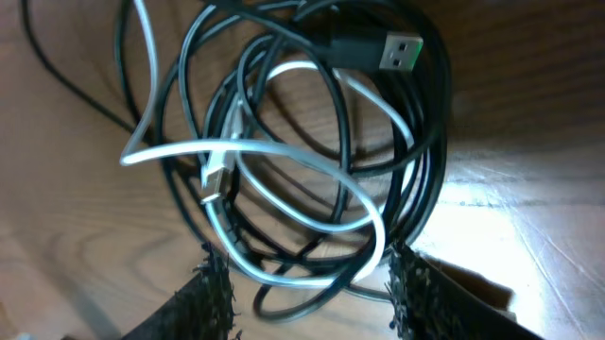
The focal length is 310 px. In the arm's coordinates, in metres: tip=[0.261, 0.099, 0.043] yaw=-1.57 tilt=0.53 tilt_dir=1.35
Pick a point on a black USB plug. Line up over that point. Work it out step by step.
Black USB plug: at (371, 50)
Going straight down, the gripper lands at: (363, 208)
Gap right in the image ≈ 0.006 m
Gap up in the image ≈ 0.069 m
Image right, in the arm's axes = (cos(yaw), sin(yaw)) = (cos(-1.57), sin(-1.57)) = (0.001, -1.000)
Image up, in the arm's axes = (-sin(yaw), cos(yaw)) = (1.000, 0.001)
Move = gap right × image right + gap up × image up = 0.006 × (0.001, -1.000) + 0.069 × (1.000, 0.001) = (0.069, -0.006) m
Target = tip + move = (0.261, 0.099) + (0.069, -0.006) = (0.330, 0.093) m
Distance to move = √(0.069² + (-0.006)²) = 0.069 m
Lined up to begin with (within 0.02 m)? 0.069 ≥ 0.02, so no
